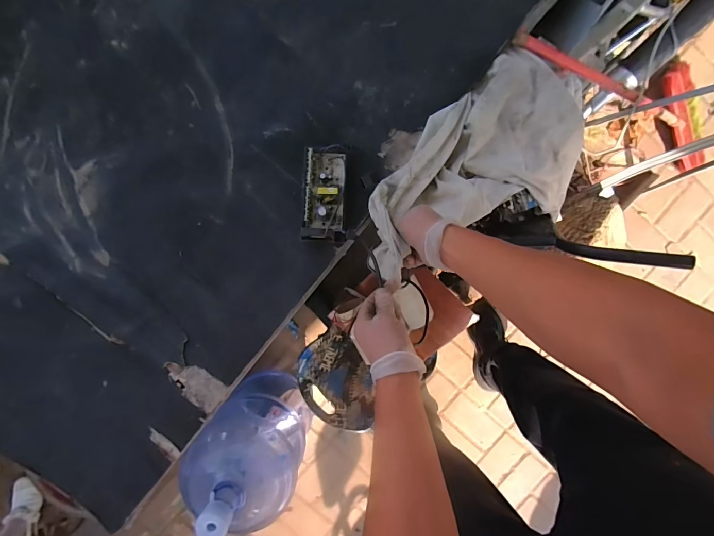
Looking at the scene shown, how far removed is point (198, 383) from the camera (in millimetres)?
589

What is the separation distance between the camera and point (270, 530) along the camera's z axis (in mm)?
1141

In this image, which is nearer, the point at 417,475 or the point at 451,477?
the point at 417,475

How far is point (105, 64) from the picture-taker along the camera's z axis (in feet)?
1.958

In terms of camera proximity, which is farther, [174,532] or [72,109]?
[174,532]

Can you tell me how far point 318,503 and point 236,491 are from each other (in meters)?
0.532

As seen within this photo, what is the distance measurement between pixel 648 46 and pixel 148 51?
109.5 cm

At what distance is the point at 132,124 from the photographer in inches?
23.71

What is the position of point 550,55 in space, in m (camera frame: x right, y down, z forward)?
(0.362, -0.396, 0.657)

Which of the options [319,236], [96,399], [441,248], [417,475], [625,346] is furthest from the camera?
[96,399]

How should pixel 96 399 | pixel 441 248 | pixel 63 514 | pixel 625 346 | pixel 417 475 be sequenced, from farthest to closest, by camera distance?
pixel 63 514
pixel 96 399
pixel 441 248
pixel 417 475
pixel 625 346

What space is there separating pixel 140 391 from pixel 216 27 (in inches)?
25.63

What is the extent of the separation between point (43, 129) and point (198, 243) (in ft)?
1.056

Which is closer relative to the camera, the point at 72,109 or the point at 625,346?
the point at 625,346

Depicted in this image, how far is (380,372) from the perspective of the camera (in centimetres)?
39.5

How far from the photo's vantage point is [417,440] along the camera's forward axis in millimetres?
350

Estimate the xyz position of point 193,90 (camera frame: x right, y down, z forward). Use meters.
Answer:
(-0.285, -0.309, 0.612)

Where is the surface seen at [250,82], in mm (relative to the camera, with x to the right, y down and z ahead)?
(-185, -324, 613)

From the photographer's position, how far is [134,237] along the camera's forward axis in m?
0.615

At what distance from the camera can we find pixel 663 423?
0.230 meters

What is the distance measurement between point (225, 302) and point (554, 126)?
24.69 inches

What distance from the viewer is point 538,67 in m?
0.597

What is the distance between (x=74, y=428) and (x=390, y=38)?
0.899 meters
